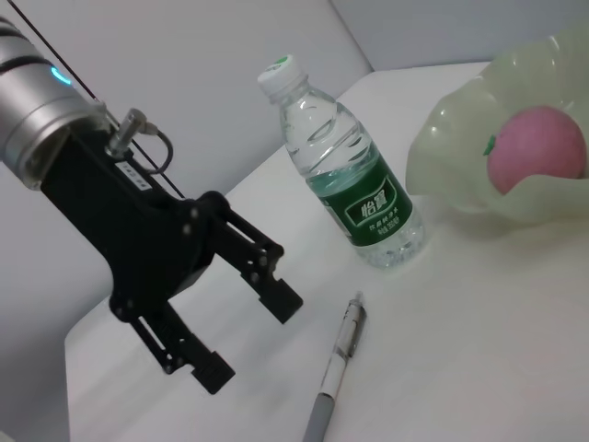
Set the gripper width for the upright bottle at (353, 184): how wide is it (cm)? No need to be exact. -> 6 centimetres
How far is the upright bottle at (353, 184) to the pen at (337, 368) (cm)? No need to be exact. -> 13 centimetres
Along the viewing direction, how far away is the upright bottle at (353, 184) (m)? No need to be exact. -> 0.40 metres
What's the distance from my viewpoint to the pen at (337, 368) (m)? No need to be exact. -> 0.38 metres
